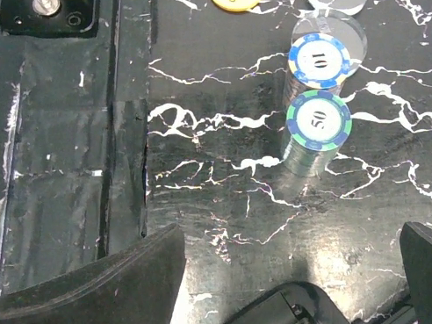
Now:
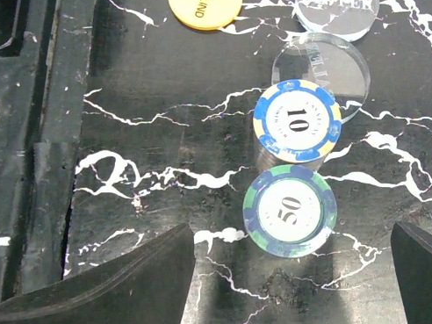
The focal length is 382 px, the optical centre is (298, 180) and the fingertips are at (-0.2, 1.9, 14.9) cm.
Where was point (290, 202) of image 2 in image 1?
[318, 114]
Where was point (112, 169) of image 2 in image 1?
[175, 117]
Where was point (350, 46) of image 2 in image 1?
[350, 18]
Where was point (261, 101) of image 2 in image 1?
[292, 49]
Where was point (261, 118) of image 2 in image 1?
[294, 60]
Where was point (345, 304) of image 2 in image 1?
[359, 209]
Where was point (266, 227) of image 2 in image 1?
[303, 131]
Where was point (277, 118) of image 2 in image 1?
[305, 60]
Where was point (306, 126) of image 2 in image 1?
[325, 64]
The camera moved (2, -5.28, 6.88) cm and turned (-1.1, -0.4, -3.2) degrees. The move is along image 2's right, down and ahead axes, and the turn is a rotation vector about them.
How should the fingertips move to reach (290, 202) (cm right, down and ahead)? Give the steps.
Match in image 1: (318, 114)
Lens distortion: small
Without the rotation = (318, 114) rotated by (1.1, 0.4, 3.2) degrees = (325, 108)
Disparity in y = 108 - 202 = -94 px
Pixels from centre = 108 - 180 = -72 px
Depth = (focal length · move down - pixels from centre · move ahead) / disparity = (382 · (-5.28) - (-72) · 6.88) / (-94) = (-2016.96 - (-495.36)) / (-94) = -1521.6 / (-94) = 16.2 cm
Right of the camera = (x - centre x) · depth / focal length = (290 - 298) · 16.2 / 382 = -0.3 cm
Down from the camera = (y - centre y) · depth / focal length = (202 - 180) · 16.2 / 382 = 0.9 cm
From the fingertips = (right, down, depth) - fingertips = (-0.3, 0.9, 16.2) - (-0.2, 1.9, 14.9) = (-0.1, -1.0, 1.3) cm
If I closed now, would that point be between the fingertips? no
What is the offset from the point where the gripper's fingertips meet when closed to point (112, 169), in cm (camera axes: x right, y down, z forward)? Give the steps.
Match in image 1: (175, 117)
Lens distortion: small
Without the rotation = (175, 117) rotated by (1.1, 0.4, 3.2) degrees = (181, 103)
Disparity in x = 181 - 112 = 69 px
Pixels from centre = 181 - 298 = -117 px
Depth = (focal length · move right - pixels from centre · move ahead) / disparity = (382 · 2 - (-117) · 6.88) / 69 = (764 - (-804.96)) / 69 = 1568.96 / 69 = 22.7 cm
Right of the camera = (x - centre x) · depth / focal length = (112 - 298) · 22.7 / 382 = -11.1 cm
Down from the camera = (y - centre y) · depth / focal length = (169 - 180) · 22.7 / 382 = -0.7 cm
From the fingertips = (right, down, depth) - fingertips = (-11.1, -0.7, 22.7) - (-0.2, 1.9, 14.9) = (-10.9, -2.6, 7.8) cm
If I closed now, would that point be between the fingertips? no
